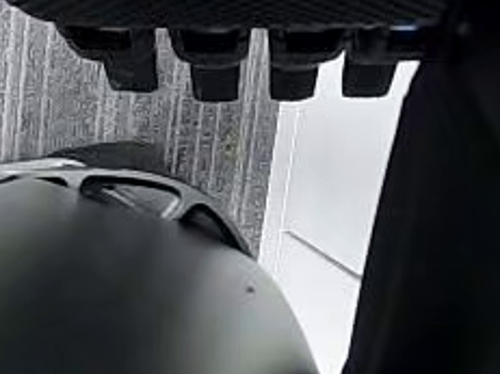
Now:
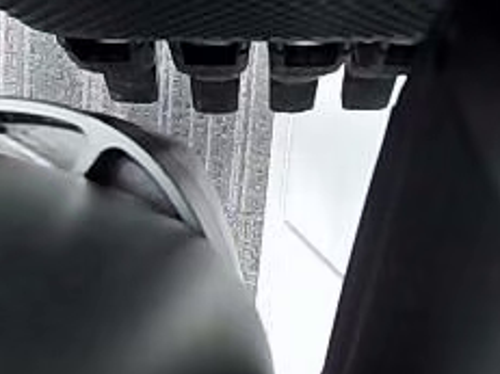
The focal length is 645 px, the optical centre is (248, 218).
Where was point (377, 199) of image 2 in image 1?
on the gripper
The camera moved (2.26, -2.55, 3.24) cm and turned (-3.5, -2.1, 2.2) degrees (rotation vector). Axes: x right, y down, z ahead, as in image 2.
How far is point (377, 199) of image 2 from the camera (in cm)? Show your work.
Match in image 1: it moves with the camera, so can't triangulate
Depth ≈ 6.6 cm
